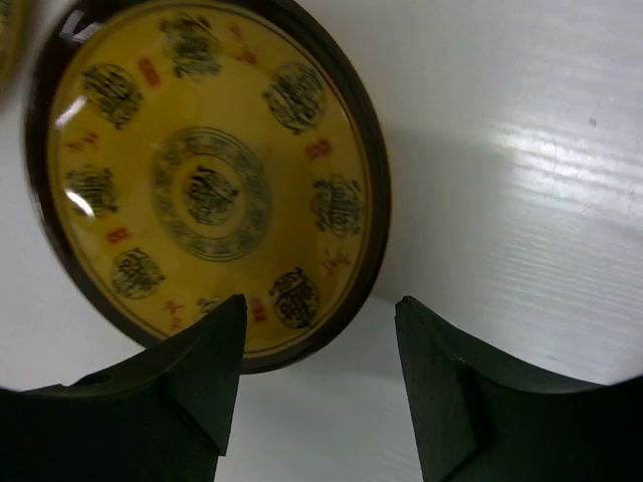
<question>Is it the case that the point at (598, 140) is closer to the camera than the point at (265, 166)? Answer yes or no.</question>
<answer>Yes.</answer>
<question>Could you tell me how far apart the point at (542, 162) and the point at (265, 166) really are (inches)? Number only.</question>
<answer>3.7</answer>
<question>how far is the point at (598, 140) from the point at (138, 383) in real life
(Unit: inches) Number only.</question>
<answer>5.5</answer>
<question>In this picture, how far from the camera is the point at (623, 186) (inches)? Number only.</question>
<answer>4.8</answer>
<question>The point at (389, 17) — depth (inches)? Number only.</question>
<answer>4.9</answer>
<question>Report the depth value at the point at (330, 252). (Unit: inches) Number only.</question>
<answer>5.9</answer>
